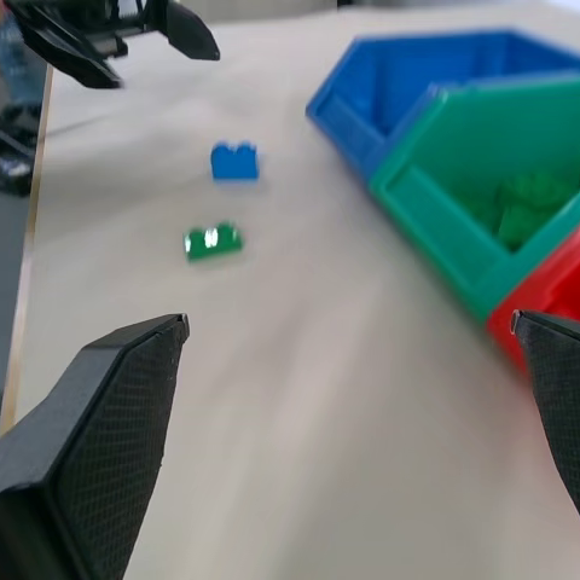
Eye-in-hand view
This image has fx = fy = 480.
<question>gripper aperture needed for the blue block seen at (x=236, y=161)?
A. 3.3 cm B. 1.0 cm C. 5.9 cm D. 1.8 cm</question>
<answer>A</answer>
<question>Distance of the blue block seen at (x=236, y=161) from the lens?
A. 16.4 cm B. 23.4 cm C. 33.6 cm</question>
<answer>C</answer>
